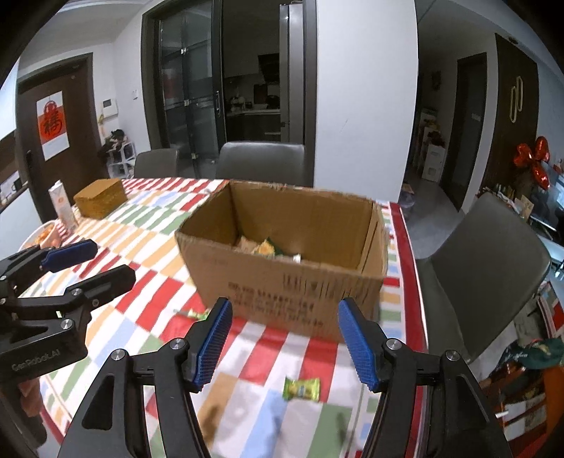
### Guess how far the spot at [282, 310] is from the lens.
246 mm

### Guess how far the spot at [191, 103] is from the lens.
1396 mm

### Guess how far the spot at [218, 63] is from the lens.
1125 mm

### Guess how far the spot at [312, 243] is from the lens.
352 mm

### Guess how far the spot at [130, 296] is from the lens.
325 mm

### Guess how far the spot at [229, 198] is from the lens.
337 mm

